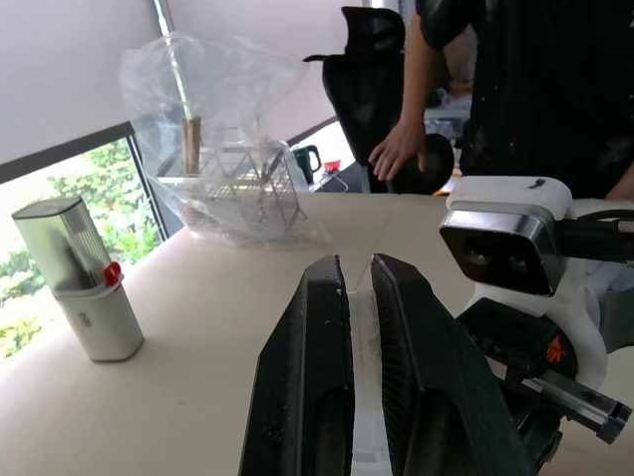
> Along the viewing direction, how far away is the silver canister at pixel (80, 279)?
~0.423 meters
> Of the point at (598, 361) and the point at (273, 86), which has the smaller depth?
the point at (598, 361)
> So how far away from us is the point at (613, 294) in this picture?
~0.200 meters
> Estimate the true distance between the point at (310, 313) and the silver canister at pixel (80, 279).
~0.436 meters
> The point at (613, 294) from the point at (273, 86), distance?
~0.481 meters
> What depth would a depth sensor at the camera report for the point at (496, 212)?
~0.154 meters
